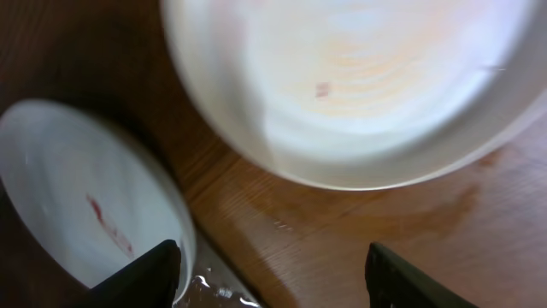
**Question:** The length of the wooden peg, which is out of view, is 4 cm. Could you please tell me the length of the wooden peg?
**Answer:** 4 cm

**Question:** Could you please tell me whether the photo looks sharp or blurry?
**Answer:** Rather blurry

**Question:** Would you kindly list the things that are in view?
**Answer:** A large white dish, a smaller white object with a reddish mark, something shiny beside it, a brown surface and two dark gripper fingers.

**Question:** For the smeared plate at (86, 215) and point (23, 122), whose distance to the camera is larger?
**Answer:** The smeared plate at (86, 215)

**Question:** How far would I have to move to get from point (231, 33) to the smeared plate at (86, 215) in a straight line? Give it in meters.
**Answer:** 0.202 meters

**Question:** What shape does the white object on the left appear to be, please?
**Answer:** Rounded, like an oval

